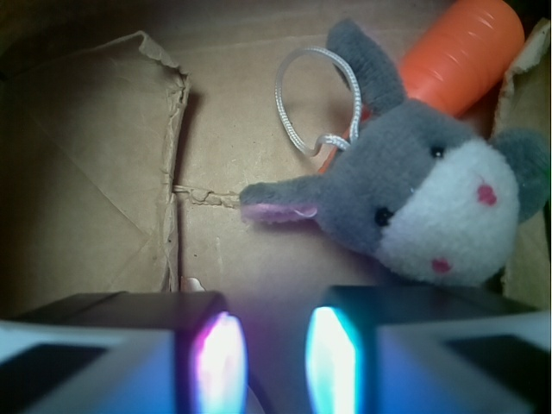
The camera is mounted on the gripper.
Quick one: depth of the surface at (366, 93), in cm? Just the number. 6.7
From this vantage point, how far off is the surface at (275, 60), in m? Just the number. 0.103
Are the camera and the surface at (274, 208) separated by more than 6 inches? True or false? False.
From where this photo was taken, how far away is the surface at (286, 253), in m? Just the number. 0.096
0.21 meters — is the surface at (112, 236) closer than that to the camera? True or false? True.
